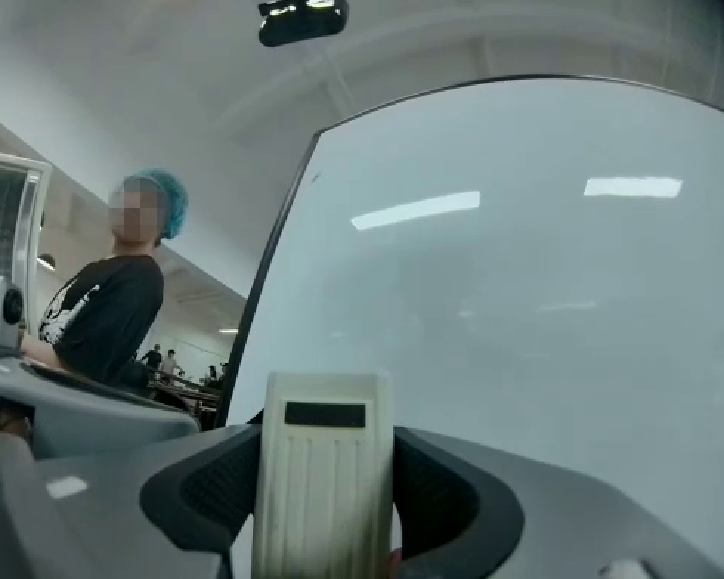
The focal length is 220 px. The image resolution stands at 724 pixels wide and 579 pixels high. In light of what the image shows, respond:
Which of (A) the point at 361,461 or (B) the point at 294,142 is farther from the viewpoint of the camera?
(B) the point at 294,142

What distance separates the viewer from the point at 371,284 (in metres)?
0.207

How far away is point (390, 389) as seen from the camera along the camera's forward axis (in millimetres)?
83

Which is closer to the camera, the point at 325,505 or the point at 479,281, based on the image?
the point at 325,505

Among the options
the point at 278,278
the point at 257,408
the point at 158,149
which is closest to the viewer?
the point at 257,408

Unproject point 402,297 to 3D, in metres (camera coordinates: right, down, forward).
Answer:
(0.034, 0.007, 0.188)

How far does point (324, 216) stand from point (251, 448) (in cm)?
27.6

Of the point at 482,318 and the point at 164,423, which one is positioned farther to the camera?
the point at 482,318

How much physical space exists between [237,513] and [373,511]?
0.159ft

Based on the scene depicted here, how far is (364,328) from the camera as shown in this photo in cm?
18.6

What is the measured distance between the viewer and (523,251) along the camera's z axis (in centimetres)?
16.7

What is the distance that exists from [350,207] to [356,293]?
12.8cm

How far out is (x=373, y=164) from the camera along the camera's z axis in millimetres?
310

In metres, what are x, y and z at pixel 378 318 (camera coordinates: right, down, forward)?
(0.014, 0.024, 0.186)

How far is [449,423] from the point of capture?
0.420 feet

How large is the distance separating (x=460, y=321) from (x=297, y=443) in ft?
0.452

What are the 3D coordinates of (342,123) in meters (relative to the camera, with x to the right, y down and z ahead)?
(-0.033, -0.378, 0.454)

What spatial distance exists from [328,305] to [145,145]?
3009 mm

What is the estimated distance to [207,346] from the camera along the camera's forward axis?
2839mm

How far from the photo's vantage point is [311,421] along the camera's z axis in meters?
0.072

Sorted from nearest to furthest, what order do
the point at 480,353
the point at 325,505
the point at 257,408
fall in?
the point at 325,505
the point at 480,353
the point at 257,408

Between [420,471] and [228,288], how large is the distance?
121.27 inches

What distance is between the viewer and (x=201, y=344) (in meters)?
2.786
